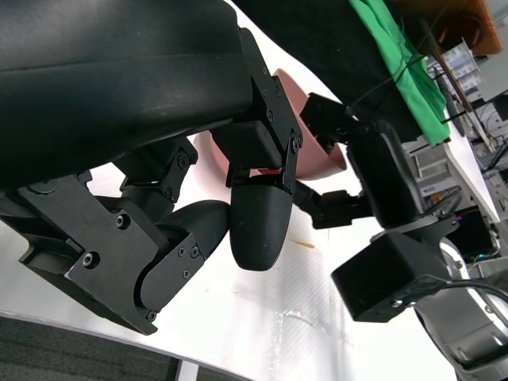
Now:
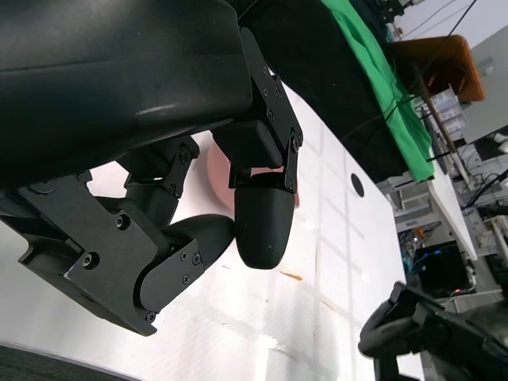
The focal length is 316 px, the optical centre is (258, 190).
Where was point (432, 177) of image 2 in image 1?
[449, 139]
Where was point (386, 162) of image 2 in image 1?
[399, 127]
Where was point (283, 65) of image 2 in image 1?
[283, 32]
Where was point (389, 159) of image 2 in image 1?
[402, 125]
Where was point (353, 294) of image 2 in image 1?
hidden
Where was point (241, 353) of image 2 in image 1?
[256, 320]
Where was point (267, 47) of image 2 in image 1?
[266, 16]
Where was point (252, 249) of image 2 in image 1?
moved
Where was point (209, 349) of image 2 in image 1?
[222, 317]
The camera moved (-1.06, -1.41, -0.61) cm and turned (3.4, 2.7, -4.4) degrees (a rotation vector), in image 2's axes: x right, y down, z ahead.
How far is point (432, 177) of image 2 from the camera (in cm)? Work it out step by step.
In image 1: (449, 139)
Lens distortion: small
Without the rotation = (449, 139) rotated by (-3.4, -2.7, 4.4) degrees = (431, 173)
Shift in y = 173 - 177 = -4 px, too small to triangulate
Depth ~ 111.3 cm
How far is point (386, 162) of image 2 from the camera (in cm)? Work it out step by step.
In image 1: (399, 127)
Lens distortion: small
Without the rotation = (399, 127) rotated by (-3.4, -2.7, 4.4) degrees = (384, 157)
Shift in y = 157 - 162 = -5 px, too small to triangulate
Depth ~ 107.9 cm
